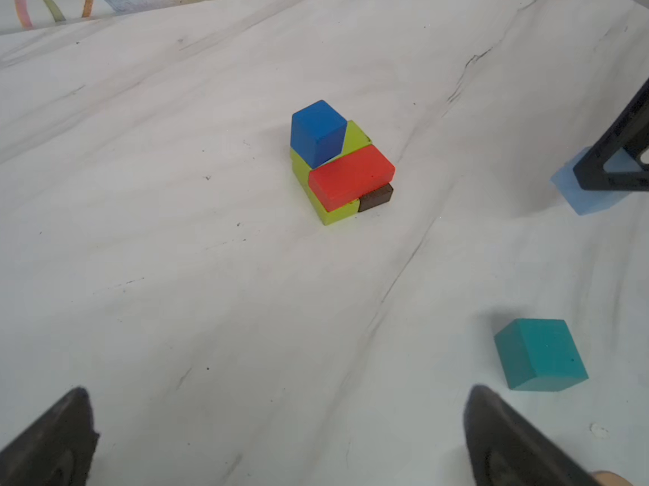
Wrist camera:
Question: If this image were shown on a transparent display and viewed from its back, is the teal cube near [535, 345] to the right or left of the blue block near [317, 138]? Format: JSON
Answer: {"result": "left"}

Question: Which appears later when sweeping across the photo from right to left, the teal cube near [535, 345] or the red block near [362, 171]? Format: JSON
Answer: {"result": "the red block"}

